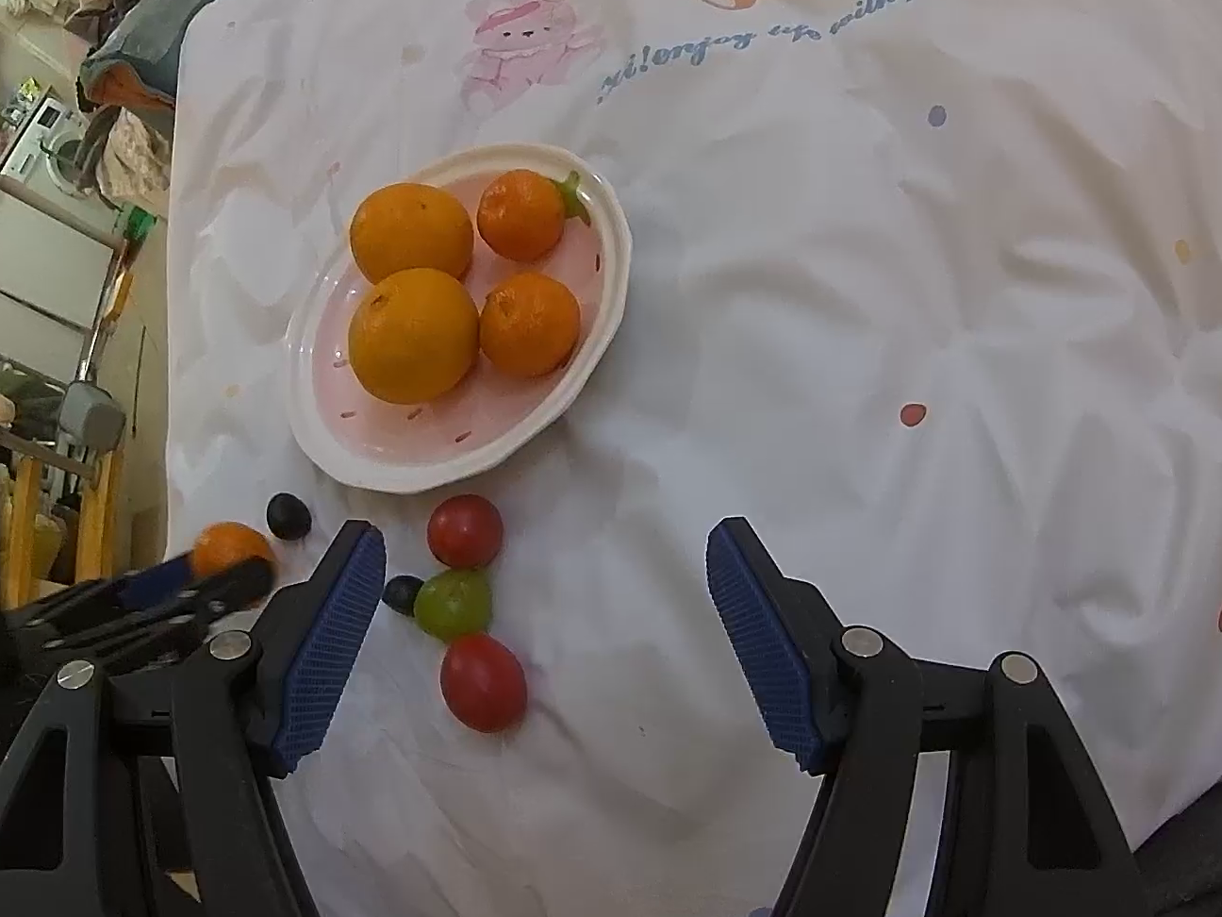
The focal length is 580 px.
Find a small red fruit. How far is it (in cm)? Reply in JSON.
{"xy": [466, 528], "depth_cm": 22.4}
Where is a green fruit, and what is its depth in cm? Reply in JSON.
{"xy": [451, 606], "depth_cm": 21.4}
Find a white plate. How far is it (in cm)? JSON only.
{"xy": [367, 443], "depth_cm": 27.6}
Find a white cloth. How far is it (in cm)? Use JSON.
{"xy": [1021, 188], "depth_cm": 16.7}
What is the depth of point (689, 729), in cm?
15.9
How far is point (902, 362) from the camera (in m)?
0.183
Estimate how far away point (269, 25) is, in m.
0.495
